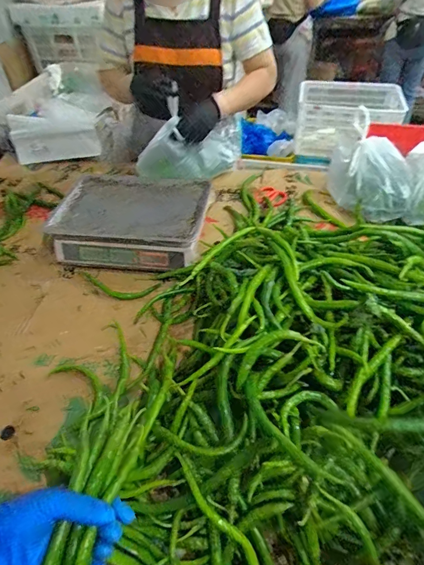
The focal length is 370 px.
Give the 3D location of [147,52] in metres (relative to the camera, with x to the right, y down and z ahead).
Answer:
(-0.177, -0.627, 1.008)

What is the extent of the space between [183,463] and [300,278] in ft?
1.071

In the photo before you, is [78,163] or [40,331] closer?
[40,331]

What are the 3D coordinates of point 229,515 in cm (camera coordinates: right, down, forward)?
(2.1, 28.3, 44.9)

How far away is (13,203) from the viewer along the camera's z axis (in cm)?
101.2

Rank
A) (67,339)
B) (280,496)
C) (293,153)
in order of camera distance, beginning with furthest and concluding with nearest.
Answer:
(293,153)
(67,339)
(280,496)

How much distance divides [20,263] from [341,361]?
2.382 feet

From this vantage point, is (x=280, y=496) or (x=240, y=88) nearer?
(x=280, y=496)

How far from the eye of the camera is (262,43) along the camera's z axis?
41.62 inches

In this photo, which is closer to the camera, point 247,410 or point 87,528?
point 87,528

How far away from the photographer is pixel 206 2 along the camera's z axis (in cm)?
97.7

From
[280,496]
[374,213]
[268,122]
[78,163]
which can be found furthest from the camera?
[268,122]

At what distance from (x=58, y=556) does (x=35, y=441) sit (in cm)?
25.4

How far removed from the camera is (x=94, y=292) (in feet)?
2.548

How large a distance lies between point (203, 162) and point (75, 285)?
0.535 meters

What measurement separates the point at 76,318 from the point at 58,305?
61 mm

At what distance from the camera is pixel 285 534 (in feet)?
1.425

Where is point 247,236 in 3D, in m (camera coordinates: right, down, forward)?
(0.066, -0.087, 0.695)

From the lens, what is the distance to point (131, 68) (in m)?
1.057

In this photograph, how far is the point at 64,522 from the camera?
13.93 inches

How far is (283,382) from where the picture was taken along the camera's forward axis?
51.3 centimetres

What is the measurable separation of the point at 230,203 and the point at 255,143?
1541 millimetres

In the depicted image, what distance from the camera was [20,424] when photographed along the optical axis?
0.587 m
